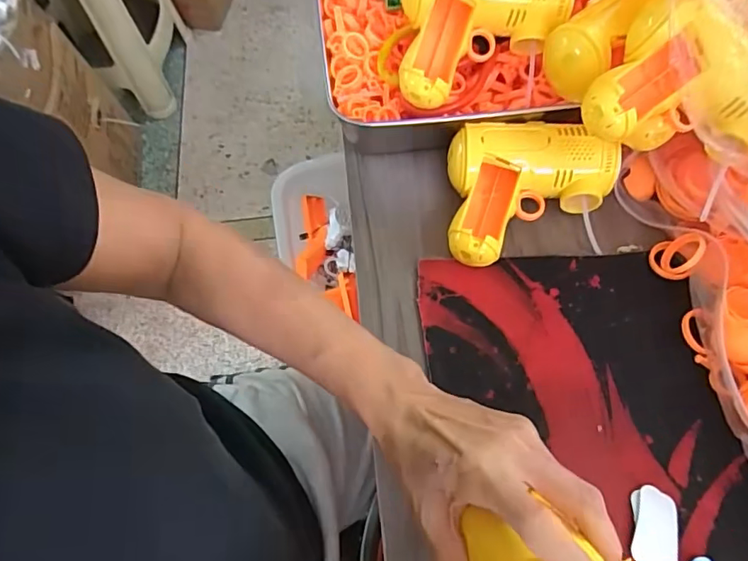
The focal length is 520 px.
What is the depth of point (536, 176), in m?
0.396
